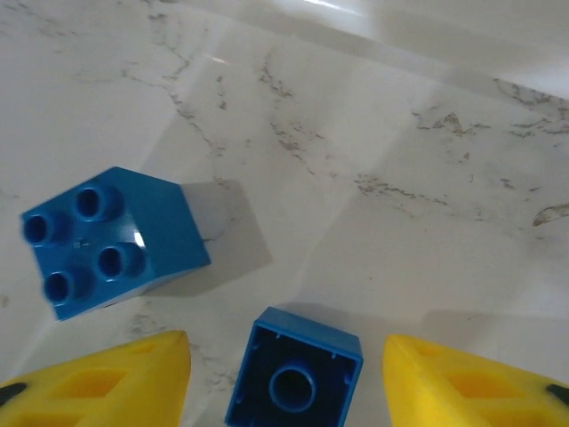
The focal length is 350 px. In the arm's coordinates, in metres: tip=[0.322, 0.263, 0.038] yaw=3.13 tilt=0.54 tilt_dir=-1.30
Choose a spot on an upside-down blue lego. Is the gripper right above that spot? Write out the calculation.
Upside-down blue lego: pixel (295, 378)
Where the gripper would land: (290, 344)
Error right in the image ~ 0.001 m
Error up in the image ~ -0.010 m
Image right, in the arm's axes = (cos(yaw), sin(yaw)) = (cos(3.13), sin(3.13)) = (-1.000, 0.012)
Image up, in the arm's axes = (-sin(yaw), cos(yaw)) = (-0.012, -1.000)
Move = error right * image right + error up * image up = 0.001 * (-1.000, 0.012) + (-0.010) * (-0.012, -1.000) = (-0.001, 0.010) m
Goal = tip + move = (0.322, 0.263) + (-0.001, 0.010) = (0.321, 0.273) m
Distance to move = sqrt((-0.001)**2 + 0.010**2) = 0.010 m
Lined up (within 0.02 m)? 0.010 < 0.02, so yes
